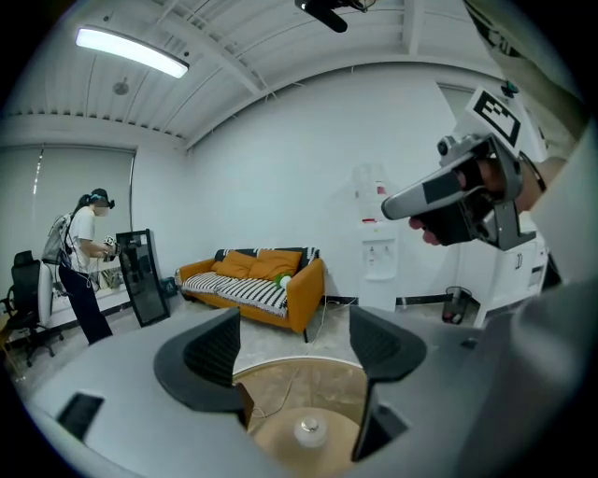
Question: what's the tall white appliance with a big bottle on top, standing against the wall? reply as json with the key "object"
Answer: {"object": "water dispenser"}

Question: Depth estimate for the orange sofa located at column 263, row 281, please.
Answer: 1.37 m

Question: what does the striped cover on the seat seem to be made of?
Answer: it seems to be made of fabric.

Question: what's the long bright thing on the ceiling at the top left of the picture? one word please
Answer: light

